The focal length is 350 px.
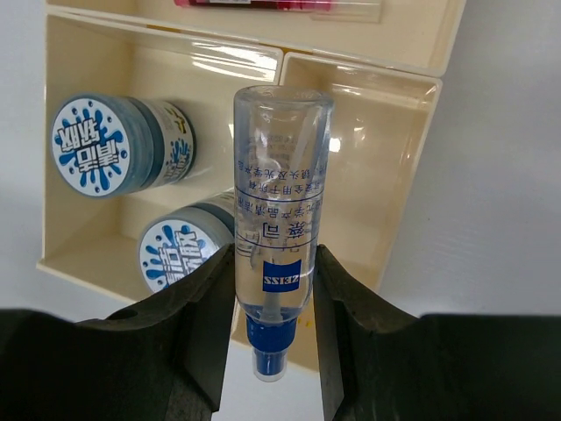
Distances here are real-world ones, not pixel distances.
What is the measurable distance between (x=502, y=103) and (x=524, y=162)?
3.9 centimetres

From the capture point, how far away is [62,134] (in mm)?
209

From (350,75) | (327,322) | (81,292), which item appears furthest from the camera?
(81,292)

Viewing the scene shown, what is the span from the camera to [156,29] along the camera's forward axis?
0.182 meters

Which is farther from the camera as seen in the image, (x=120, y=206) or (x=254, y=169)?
(x=120, y=206)

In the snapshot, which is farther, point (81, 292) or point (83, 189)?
point (81, 292)

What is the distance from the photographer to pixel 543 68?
197 mm

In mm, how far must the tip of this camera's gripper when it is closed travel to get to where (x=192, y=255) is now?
73

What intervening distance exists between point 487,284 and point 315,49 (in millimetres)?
187

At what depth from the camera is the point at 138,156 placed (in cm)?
20.3

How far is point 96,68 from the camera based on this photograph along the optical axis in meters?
0.237

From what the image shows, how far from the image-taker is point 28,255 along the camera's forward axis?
1.122ft

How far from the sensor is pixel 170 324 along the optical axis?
0.067 metres

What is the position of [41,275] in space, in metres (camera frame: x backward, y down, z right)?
(-0.342, 0.068, -0.248)

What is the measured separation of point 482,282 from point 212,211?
184mm

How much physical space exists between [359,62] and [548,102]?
0.127m

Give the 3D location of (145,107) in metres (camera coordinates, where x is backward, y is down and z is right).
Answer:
(-0.219, -0.064, -0.091)

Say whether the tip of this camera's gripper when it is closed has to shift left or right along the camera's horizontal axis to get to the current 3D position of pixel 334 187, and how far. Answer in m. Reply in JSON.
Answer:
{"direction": "right", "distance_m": 0.038}

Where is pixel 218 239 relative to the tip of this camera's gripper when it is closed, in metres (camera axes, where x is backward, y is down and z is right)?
(-0.048, -0.001, -0.034)

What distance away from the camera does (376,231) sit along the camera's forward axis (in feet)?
0.783

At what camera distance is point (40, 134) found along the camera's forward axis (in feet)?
1.007

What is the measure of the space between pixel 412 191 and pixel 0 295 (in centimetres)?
42.8

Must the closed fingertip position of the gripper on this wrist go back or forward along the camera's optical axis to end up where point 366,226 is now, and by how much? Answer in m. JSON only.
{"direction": "forward", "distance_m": 0.091}

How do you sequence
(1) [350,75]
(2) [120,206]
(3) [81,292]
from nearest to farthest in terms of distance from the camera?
(1) [350,75], (2) [120,206], (3) [81,292]

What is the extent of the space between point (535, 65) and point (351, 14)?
0.112 metres

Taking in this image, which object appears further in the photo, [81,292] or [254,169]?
[81,292]

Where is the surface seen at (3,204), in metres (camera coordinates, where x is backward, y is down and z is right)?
(-0.337, -0.003, -0.282)
